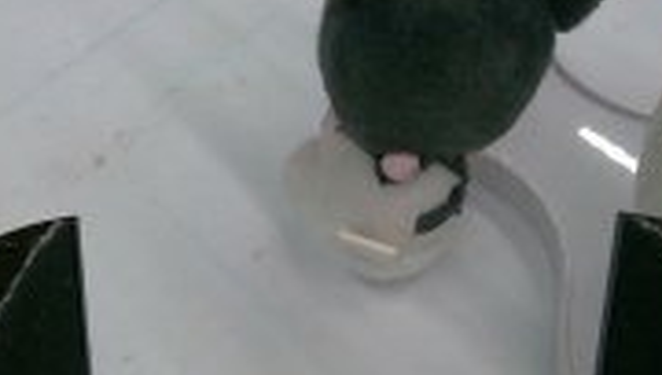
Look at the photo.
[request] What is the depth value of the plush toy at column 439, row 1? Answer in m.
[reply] Approximately 0.196 m.
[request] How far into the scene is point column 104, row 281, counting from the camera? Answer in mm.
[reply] Point column 104, row 281 sits about 276 mm away.
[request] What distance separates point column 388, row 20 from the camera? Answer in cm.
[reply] The depth is 19.8 cm.
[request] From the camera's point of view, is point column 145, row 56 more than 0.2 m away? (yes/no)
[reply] Yes
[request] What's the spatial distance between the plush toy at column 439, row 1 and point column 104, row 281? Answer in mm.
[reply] Somewhere around 153 mm.
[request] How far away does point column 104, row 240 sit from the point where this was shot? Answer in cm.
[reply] 28.7 cm, roughly.
